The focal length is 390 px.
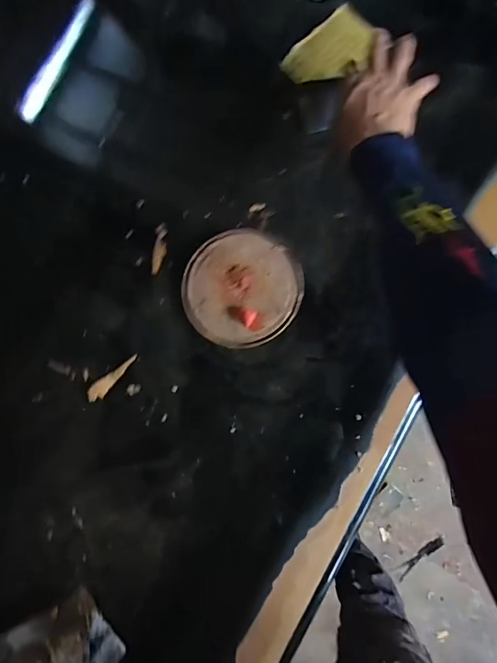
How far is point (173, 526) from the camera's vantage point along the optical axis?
1.600ft

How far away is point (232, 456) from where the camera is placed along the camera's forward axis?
49.5cm

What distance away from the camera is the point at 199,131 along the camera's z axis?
21.34 inches

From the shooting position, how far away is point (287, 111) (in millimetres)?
545

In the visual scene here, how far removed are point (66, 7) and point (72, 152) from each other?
0.222 m

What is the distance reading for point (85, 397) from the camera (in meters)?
0.518

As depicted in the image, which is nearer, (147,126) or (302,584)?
(302,584)

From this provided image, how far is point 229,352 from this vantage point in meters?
0.503

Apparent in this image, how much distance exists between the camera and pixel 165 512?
0.491m

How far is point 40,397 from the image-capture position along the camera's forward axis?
52.5cm

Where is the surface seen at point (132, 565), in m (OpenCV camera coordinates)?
(-0.143, 0.288, 0.484)

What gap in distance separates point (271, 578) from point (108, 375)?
1.059 ft

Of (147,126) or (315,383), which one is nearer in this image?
(315,383)

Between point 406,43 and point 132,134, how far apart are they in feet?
1.192

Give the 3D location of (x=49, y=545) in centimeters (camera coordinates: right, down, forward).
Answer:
(-25.3, 27.1, 49.9)

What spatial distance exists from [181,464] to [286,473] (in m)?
0.133

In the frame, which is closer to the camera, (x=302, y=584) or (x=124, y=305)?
(x=302, y=584)

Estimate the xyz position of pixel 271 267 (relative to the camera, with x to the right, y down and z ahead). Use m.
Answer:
(0.030, -0.084, 0.511)

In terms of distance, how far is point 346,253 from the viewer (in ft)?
1.672

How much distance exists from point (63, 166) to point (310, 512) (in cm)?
57.3

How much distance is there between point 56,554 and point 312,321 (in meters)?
0.437
